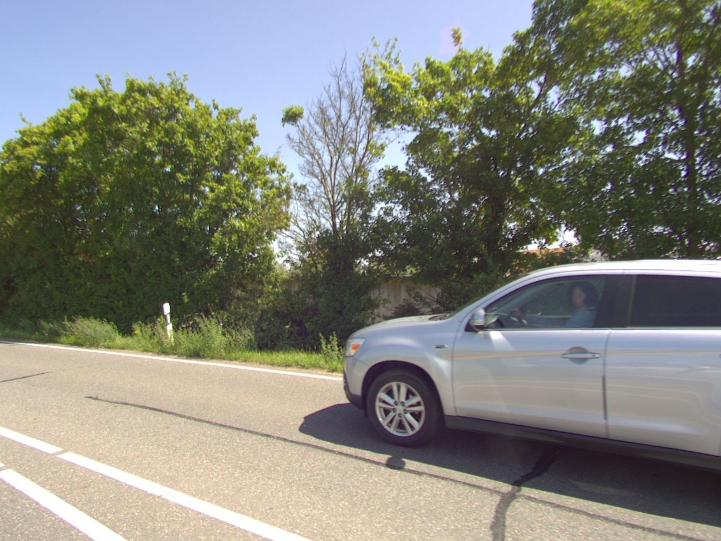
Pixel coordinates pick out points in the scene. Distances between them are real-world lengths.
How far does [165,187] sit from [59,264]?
632 cm

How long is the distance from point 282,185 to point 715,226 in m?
8.35

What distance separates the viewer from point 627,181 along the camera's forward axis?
815 cm

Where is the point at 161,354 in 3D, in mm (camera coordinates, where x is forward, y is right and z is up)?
(9757, -4060, -1662)

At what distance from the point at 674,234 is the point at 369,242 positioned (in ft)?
16.5

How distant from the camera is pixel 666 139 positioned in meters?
8.03

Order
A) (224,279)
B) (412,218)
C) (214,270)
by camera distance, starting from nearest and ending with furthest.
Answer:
(412,218) → (224,279) → (214,270)

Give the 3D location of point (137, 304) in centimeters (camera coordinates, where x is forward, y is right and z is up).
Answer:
(1352, -631, -94)

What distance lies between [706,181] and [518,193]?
2.68 m

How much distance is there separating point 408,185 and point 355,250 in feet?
5.60

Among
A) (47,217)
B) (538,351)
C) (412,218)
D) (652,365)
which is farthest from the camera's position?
(47,217)

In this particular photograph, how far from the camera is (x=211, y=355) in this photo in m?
9.04

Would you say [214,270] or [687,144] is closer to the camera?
[687,144]

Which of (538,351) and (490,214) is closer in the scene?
(538,351)

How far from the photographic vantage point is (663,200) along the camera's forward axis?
7.83 meters

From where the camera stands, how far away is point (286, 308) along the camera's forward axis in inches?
432

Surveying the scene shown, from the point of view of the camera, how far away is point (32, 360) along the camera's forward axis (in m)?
9.36

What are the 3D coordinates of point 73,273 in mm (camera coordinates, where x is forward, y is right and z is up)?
(15377, -9361, -90)

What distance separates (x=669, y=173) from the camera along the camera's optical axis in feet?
25.7

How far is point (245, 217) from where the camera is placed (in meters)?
13.9

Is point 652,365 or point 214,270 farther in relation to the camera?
point 214,270

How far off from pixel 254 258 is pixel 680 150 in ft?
32.5

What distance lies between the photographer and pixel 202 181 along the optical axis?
1249 cm
